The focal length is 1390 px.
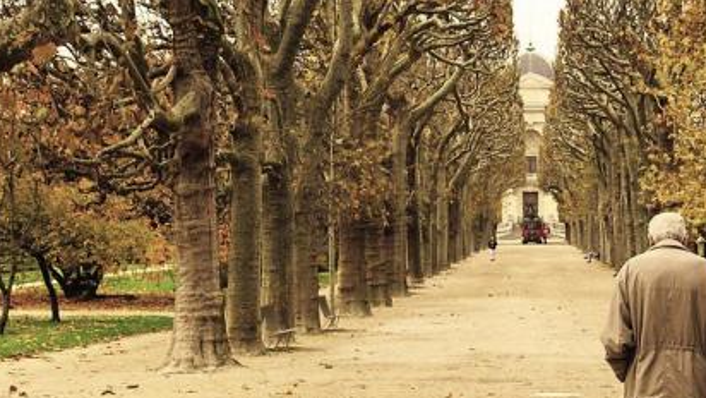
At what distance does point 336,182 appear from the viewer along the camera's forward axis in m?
29.4

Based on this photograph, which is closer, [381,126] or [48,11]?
[48,11]

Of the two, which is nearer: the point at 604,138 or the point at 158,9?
the point at 158,9

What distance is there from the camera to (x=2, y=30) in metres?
9.21

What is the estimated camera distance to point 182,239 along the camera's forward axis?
59.5ft

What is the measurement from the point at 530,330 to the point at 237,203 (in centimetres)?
879

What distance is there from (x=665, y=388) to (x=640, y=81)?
113 ft

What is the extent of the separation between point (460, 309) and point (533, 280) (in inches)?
745

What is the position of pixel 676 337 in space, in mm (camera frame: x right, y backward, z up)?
(1560, -6691, -667)

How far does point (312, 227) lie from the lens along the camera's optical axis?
83.4ft

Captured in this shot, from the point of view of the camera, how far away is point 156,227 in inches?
1425

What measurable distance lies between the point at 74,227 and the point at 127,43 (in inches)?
636

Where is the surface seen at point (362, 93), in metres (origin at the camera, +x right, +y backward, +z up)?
(0.22, -32.49, 2.46)

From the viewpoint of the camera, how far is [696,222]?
33502mm

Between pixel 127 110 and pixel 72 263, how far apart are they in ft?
41.4

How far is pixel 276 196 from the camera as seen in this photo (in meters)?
22.7

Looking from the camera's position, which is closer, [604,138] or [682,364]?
[682,364]

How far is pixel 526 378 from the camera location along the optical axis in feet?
58.4

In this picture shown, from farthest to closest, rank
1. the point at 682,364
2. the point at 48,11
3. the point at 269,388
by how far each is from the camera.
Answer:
1. the point at 269,388
2. the point at 48,11
3. the point at 682,364

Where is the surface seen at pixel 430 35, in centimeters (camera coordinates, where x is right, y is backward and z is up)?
(183, -3253, 385)

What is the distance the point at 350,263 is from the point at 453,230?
4099cm

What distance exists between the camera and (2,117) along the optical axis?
75.4ft

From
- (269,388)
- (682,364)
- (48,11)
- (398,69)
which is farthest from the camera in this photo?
(398,69)
